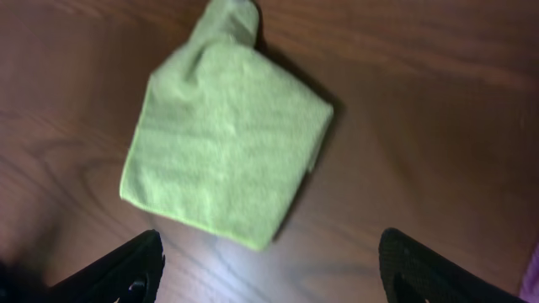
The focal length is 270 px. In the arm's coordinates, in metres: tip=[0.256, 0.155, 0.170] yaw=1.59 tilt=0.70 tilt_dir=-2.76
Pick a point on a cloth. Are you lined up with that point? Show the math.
Cloth: at (234, 120)
Going straight down, the gripper lands at: (320, 225)
Gap right in the image ≈ -0.084 m
Gap up in the image ≈ 0.106 m
Image right, in the arm's axes = (cos(yaw), sin(yaw)) = (cos(1.59), sin(1.59)) = (-0.019, 1.000)
Image up, in the arm's axes = (-sin(yaw), cos(yaw)) = (-1.000, -0.019)
Move = gap right × image right + gap up × image up = -0.084 × (-0.019, 1.000) + 0.106 × (-1.000, -0.019) = (-0.104, -0.086) m
Goal = tip + move = (0.256, 0.155) + (-0.104, -0.086) = (0.152, 0.069) m
Length of the move = √((-0.104)² + (-0.086)²) = 0.135 m
Lined up (within 0.02 m)? 0.135 ≥ 0.02, so no
